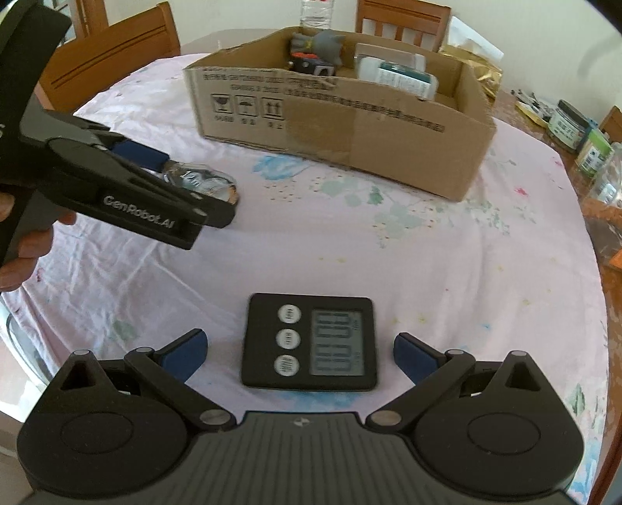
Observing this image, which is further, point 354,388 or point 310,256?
point 310,256

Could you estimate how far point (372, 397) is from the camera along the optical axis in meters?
0.134

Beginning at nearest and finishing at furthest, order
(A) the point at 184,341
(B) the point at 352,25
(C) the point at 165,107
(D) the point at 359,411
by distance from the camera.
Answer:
(A) the point at 184,341 < (D) the point at 359,411 < (C) the point at 165,107 < (B) the point at 352,25

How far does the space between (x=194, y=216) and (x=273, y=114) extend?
0.130 metres

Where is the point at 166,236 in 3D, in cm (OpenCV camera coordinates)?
(-5.9, -1.3, 11.5)

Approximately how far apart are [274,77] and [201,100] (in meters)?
0.077

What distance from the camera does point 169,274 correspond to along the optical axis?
0.558ft

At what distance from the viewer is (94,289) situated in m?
0.160

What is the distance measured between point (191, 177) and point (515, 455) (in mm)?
228

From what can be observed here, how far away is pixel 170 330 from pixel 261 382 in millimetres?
61

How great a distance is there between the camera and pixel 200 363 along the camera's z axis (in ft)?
0.392

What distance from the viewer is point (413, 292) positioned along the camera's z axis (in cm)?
16.7

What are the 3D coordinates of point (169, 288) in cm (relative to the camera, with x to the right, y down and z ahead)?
(-8.2, 1.3, 16.4)

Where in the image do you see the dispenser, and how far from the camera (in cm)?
(202, 183), 19.4 cm

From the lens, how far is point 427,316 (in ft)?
0.521

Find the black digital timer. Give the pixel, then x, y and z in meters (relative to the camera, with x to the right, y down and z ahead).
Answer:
[311,342], at (0.004, 0.038, 0.143)

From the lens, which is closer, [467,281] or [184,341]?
[184,341]

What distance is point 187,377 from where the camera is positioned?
107 millimetres

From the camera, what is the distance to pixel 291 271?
17.4 cm
